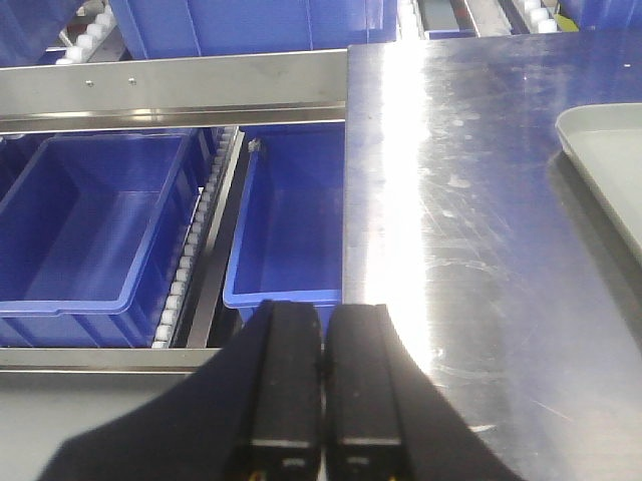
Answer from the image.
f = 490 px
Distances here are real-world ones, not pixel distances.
1. Give me the direct distance from point [190, 245] to point [146, 173]. Reply in plain English.
Between point [190, 245] and point [146, 173], the distance is 206mm.
2. Distance between point [472, 270] and point [414, 64] please
Reply in plain English.
The direct distance between point [472, 270] and point [414, 64] works out to 289mm.
3. Which lies at the greater depth: point [472, 270] or point [87, 461]? Reply in plain English.
Measured from the camera, the farther of point [472, 270] and point [87, 461] is point [472, 270].
4. Taking depth into account, what's the distance between point [469, 419] and point [87, 461]? Reply in plain English.
The distance separating point [469, 419] and point [87, 461] is roughly 175mm.
5. Could you estimate how far point [190, 245] is from the camera? Reply in plain English.
As far as I can tell, point [190, 245] is 1061mm from the camera.
